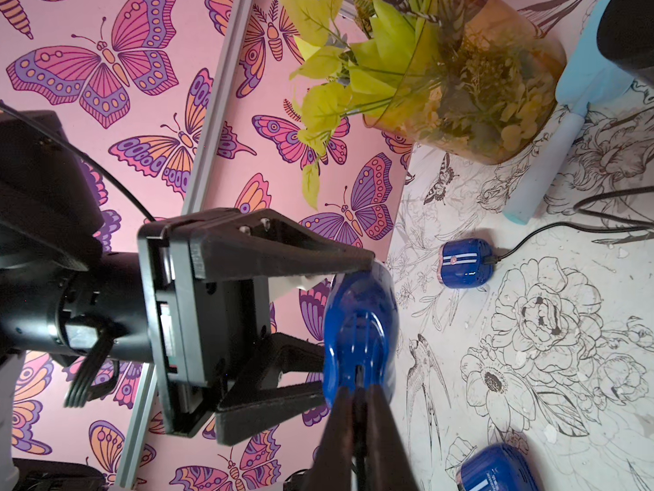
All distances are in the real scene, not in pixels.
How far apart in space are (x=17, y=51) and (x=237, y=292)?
697 mm

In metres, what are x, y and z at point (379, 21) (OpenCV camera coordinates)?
(0.051, -0.196, 0.270)

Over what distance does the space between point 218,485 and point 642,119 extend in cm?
89.4

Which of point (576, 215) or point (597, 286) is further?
point (576, 215)

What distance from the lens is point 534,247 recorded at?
27.4 centimetres

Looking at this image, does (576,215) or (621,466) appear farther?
(576,215)

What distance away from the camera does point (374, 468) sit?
0.066 meters

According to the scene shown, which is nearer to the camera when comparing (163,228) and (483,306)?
(163,228)

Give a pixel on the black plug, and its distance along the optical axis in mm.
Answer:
[358,375], 110 mm

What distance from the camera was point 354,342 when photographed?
11.2 cm

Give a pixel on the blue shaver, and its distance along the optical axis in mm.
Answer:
(360, 312), 117 mm

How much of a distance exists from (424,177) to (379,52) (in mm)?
271

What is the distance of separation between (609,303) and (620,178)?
0.301ft

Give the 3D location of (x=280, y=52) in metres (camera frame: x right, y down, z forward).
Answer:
(-0.094, -0.377, 0.624)

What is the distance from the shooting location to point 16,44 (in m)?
0.559

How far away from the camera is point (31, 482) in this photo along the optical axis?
338mm

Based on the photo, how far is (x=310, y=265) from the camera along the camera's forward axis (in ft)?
0.459

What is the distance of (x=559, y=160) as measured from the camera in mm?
252

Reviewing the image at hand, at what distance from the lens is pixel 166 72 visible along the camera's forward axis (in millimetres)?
598
